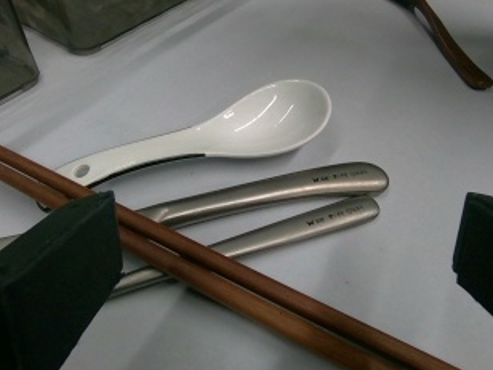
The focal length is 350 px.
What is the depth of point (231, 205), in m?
0.145
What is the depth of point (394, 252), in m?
0.147
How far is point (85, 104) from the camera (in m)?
0.175
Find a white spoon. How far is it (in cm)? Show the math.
Position in the image: (277, 117)
Opposite edges: (81, 183), (328, 101)
Size in the image = √((328 - 81)² + (183 - 101)²) = 260 px
Physical size ≈ 11.6 cm
Distance = focal length · physical size / size in the image = 350 · 11.6 / 260 = 15.6 cm
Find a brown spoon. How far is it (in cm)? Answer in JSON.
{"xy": [456, 58], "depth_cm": 24.7}
